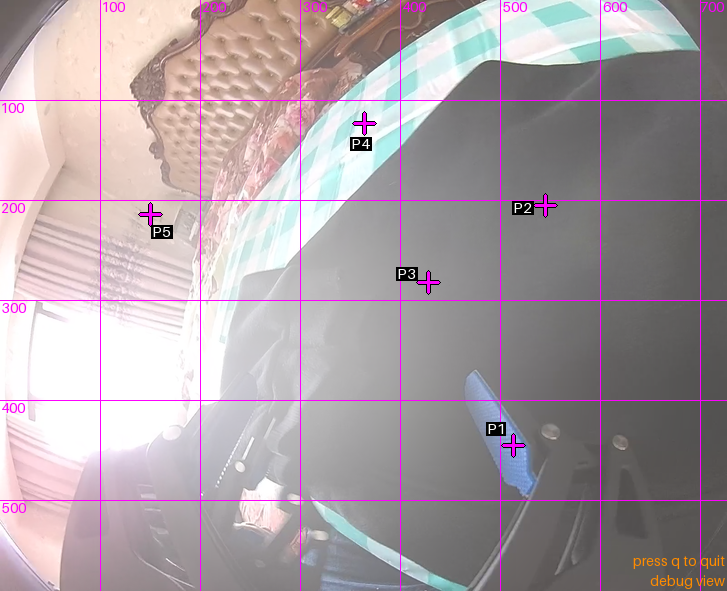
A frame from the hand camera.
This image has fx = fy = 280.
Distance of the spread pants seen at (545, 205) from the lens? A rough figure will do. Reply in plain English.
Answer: In camera coordinates, the spread pants seen at (545, 205) has a depth of 0.12 metres.
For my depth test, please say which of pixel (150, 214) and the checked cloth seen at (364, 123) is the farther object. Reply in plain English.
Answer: In this photo, of pixel (150, 214) and the checked cloth seen at (364, 123), the more distant one is pixel (150, 214).
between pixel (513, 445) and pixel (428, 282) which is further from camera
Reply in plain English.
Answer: When pixel (513, 445) and pixel (428, 282) are compared by camera distance, the farther is pixel (428, 282).
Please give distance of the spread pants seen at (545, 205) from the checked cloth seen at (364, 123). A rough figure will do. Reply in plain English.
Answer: distance from the spread pants seen at (545, 205) to the checked cloth seen at (364, 123) is roughly 0.31 metres
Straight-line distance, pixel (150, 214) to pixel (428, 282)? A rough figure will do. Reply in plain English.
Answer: From pixel (150, 214) to pixel (428, 282) it is 3.37 metres.
